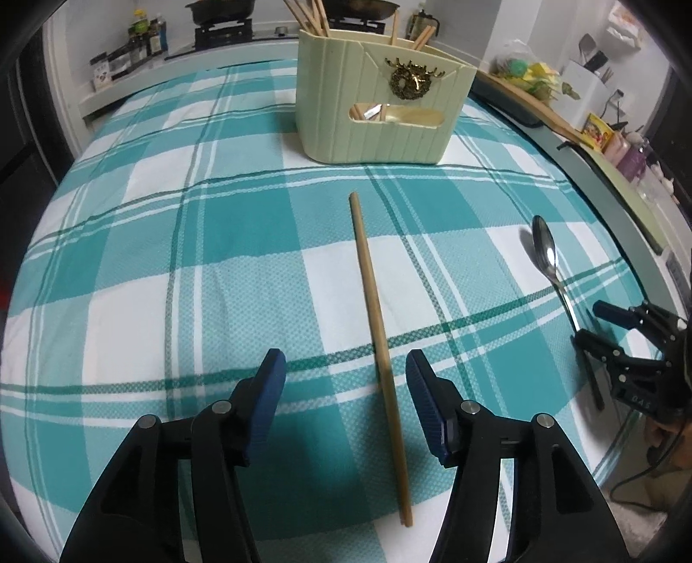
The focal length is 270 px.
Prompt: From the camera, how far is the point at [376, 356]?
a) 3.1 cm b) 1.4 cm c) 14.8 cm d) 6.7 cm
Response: c

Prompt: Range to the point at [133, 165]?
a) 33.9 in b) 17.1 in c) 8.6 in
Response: c

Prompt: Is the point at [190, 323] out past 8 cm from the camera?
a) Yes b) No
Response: a

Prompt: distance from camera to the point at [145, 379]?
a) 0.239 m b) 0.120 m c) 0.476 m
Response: b

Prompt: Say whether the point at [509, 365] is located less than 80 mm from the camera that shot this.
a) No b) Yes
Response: a

